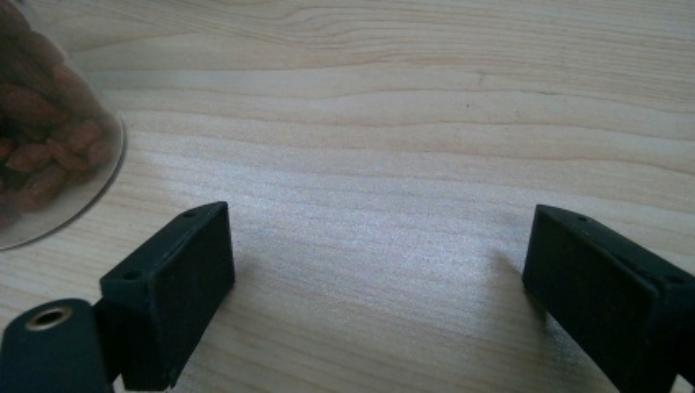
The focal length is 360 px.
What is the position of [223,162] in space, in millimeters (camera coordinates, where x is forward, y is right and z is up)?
(120, -41, 11)

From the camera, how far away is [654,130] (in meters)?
0.125

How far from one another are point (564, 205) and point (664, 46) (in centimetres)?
9.5

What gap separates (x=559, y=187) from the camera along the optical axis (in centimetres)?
11.4

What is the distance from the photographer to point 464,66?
0.141 m

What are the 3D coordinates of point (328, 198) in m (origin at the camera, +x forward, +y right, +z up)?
(0.113, -0.006, -0.001)

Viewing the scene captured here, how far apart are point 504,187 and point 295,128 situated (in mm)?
73

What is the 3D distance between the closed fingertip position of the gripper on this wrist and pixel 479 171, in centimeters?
3.8

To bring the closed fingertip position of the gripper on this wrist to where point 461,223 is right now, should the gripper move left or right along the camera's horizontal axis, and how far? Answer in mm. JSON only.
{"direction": "right", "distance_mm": 26}

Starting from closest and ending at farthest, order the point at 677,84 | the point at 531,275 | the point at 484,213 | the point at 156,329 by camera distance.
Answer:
1. the point at 156,329
2. the point at 531,275
3. the point at 484,213
4. the point at 677,84

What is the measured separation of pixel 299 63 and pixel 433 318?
10.7cm

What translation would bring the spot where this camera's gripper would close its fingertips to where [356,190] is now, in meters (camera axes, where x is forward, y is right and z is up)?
(0.002, -0.006, 0.008)

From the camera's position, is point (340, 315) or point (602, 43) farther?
point (602, 43)

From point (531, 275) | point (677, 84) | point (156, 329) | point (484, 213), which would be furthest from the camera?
point (677, 84)

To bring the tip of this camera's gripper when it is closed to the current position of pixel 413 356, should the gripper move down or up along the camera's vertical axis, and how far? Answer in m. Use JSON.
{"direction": "down", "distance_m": 0.035}

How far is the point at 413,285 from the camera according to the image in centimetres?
10.0

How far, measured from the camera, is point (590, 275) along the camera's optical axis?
67 millimetres

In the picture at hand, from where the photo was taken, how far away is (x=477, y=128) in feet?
0.414

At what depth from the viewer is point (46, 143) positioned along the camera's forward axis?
97 millimetres

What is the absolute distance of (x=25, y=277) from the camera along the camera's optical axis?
101 mm

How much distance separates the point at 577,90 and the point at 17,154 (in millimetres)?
181

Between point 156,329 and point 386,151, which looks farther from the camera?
point 386,151

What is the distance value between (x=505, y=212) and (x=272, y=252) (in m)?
0.072

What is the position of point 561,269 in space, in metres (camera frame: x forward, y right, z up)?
(0.074, 0.045, -0.015)

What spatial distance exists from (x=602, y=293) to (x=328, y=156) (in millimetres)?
83

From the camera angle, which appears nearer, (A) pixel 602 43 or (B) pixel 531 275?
(B) pixel 531 275

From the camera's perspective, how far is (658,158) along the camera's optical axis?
4.71 inches
